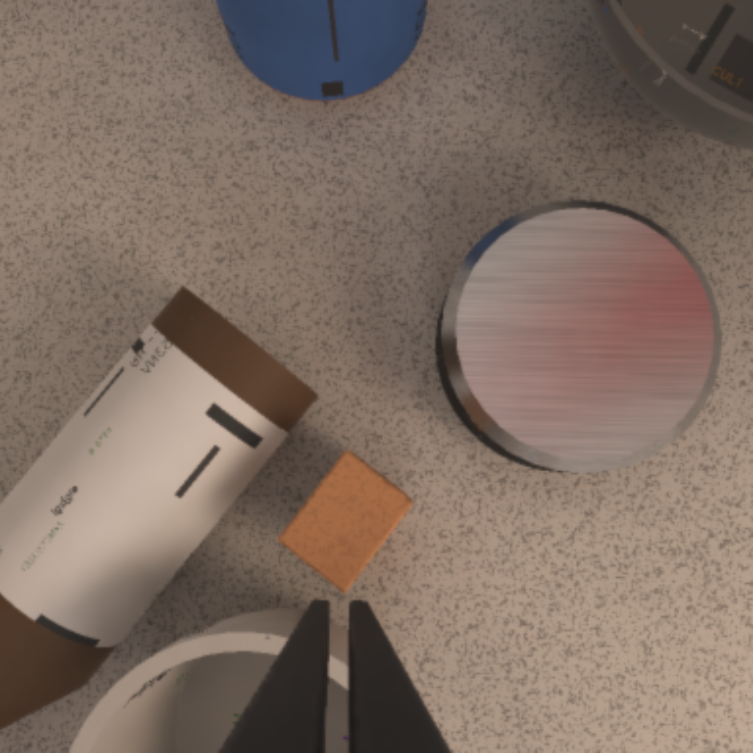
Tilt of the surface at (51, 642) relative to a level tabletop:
34 degrees
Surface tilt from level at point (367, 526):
0 degrees
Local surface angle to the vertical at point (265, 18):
0 degrees
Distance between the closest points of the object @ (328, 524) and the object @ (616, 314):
3.0 centimetres
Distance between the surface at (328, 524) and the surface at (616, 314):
10.8 centimetres
